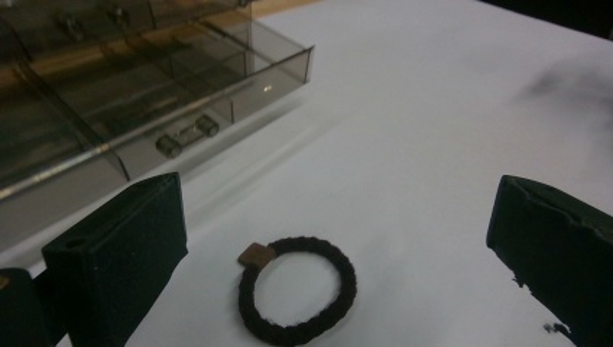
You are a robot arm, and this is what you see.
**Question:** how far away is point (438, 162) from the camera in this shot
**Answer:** Around 9.8 inches

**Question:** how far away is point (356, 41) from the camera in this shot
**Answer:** Around 15.2 inches

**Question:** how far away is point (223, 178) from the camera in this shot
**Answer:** Around 8.6 inches

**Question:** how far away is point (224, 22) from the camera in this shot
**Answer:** Around 9.8 inches

